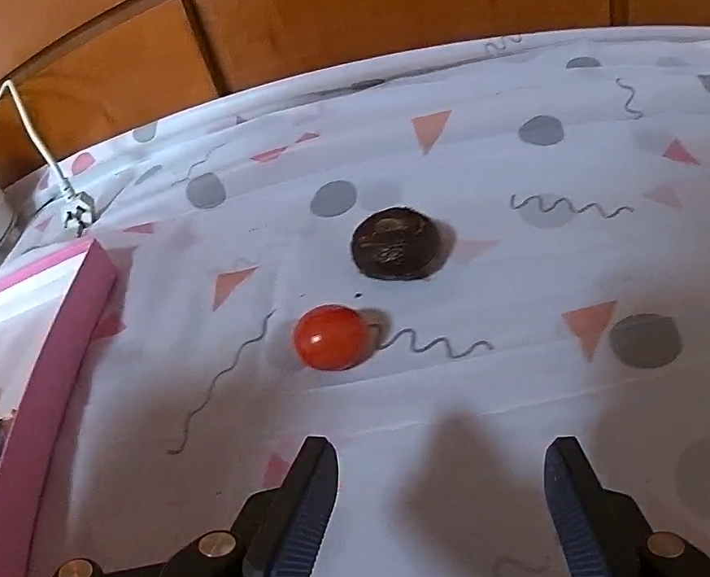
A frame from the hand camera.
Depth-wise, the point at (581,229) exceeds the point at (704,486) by 108 mm.
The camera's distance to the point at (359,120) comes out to 370 mm.
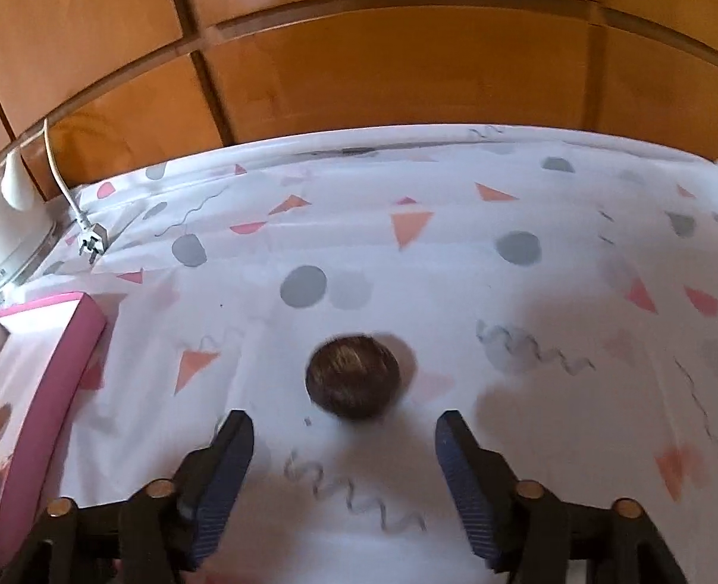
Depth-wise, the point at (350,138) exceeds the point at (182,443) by 165 mm.
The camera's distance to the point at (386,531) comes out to 124 mm.
